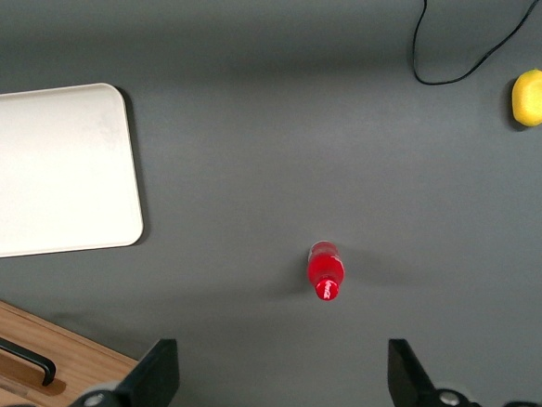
Operator: Along the approach axis, how far is the bottle ahead of the jaws? In mm, please. Just the number.
Robot: 323
Operator: State whether the bottle appears left or right of the gripper.
Robot: right
